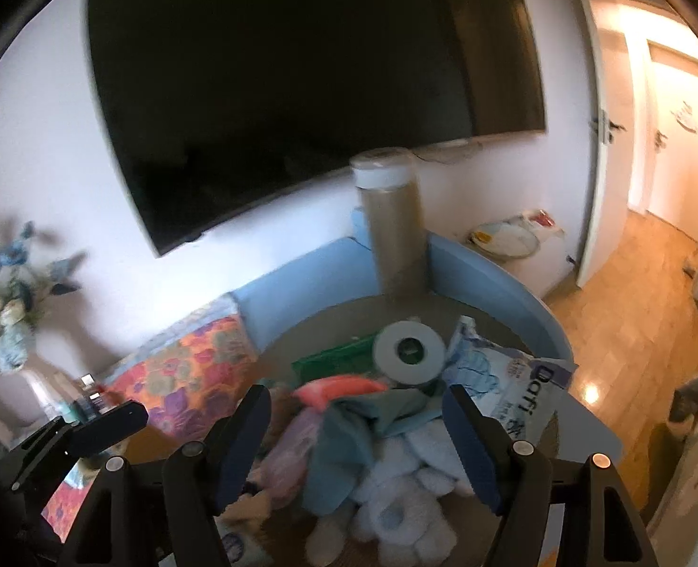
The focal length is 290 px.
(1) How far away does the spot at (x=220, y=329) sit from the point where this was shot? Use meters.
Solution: Looks like 0.422 meters.
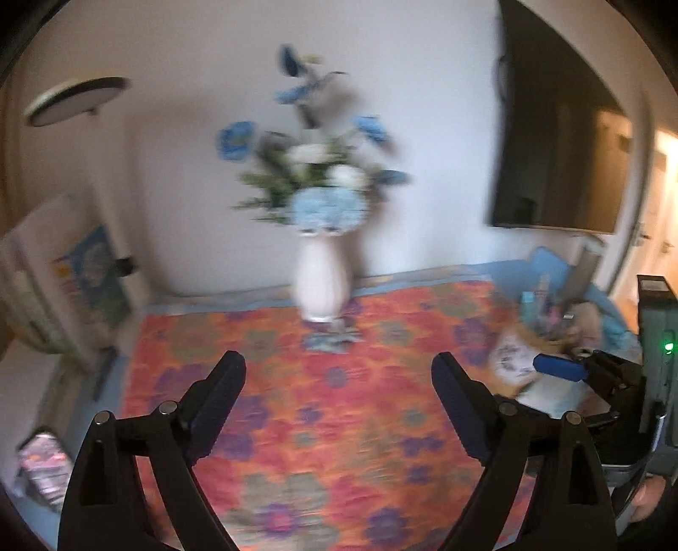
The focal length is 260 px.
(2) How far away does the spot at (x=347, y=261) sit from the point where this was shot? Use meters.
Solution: Looks like 0.547 meters.
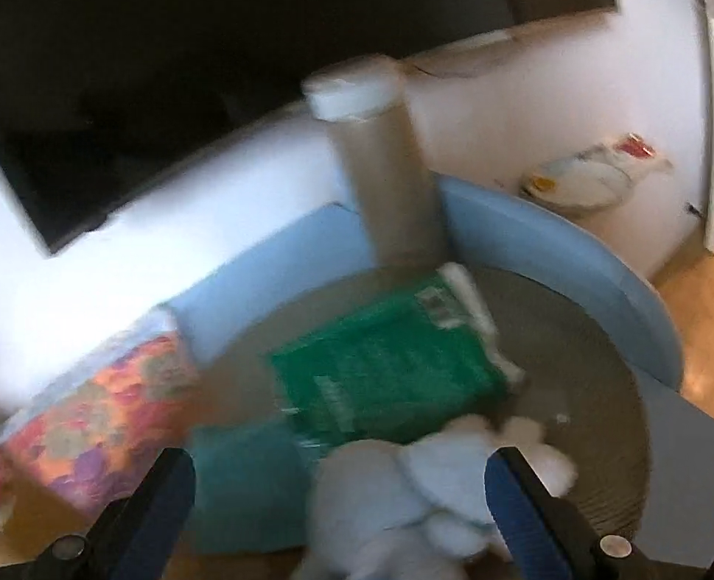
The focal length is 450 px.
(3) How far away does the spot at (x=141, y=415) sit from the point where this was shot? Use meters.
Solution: Looks like 0.375 meters.
